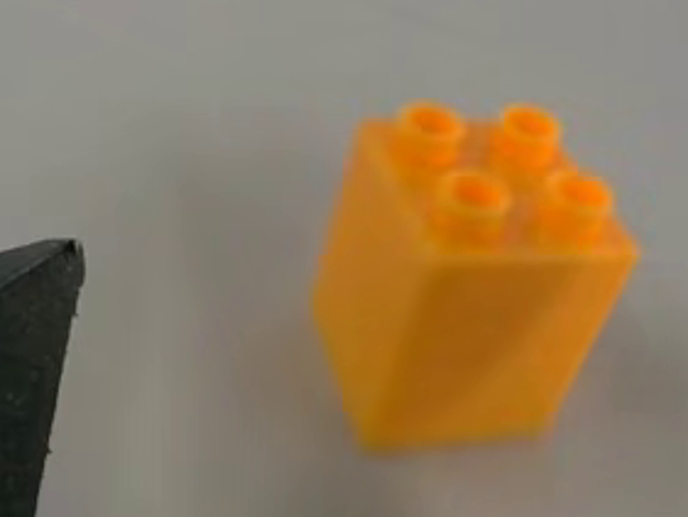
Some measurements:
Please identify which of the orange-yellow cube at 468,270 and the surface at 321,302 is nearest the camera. The orange-yellow cube at 468,270 is the nearer one.
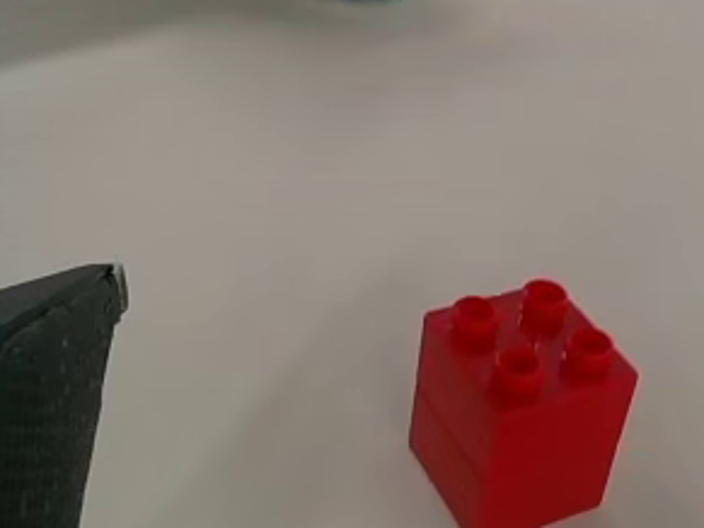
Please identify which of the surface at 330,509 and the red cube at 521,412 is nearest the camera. The red cube at 521,412 is the nearer one.
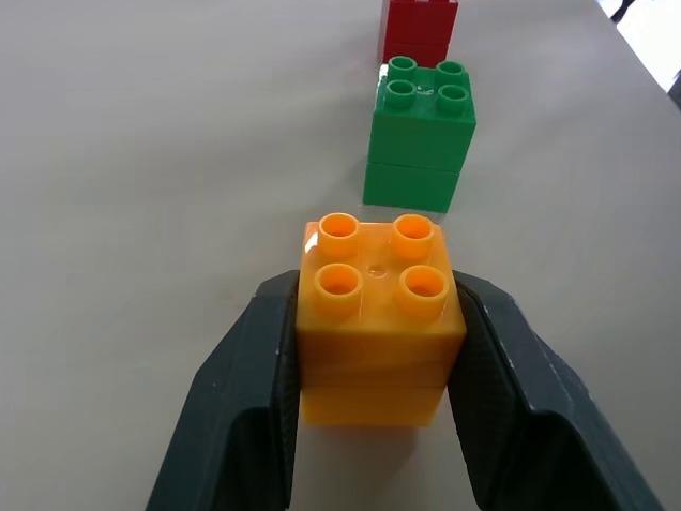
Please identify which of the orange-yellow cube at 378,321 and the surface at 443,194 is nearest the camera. The orange-yellow cube at 378,321 is the nearer one.
